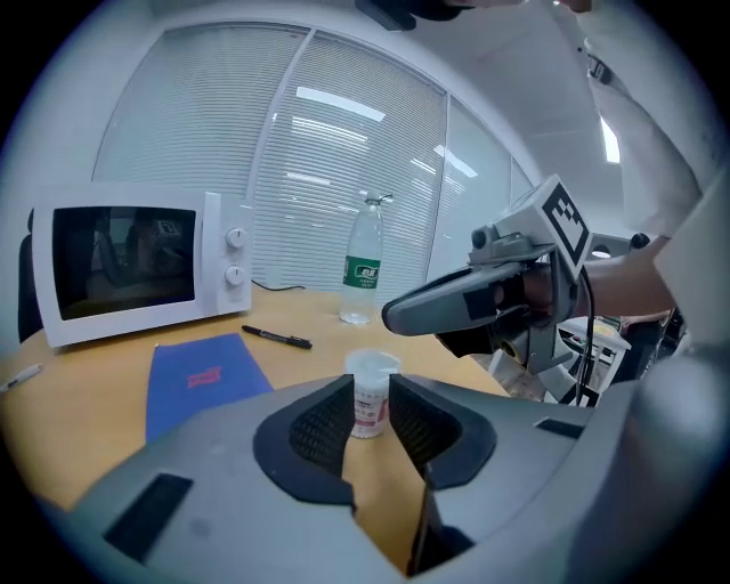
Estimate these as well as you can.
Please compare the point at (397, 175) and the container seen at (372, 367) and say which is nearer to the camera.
The container seen at (372, 367)
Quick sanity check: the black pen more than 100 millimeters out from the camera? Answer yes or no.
Yes
